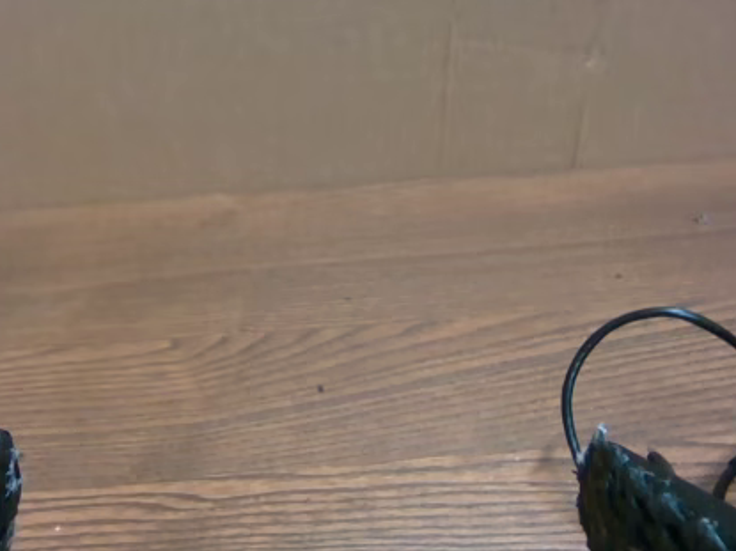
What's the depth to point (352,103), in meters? ~0.580 m
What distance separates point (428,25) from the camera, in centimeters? ~55.3 cm
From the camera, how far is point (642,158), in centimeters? ~65.7 cm
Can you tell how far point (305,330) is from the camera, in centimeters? ~40.0 cm
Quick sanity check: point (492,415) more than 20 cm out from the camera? Yes
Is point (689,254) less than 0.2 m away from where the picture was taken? No
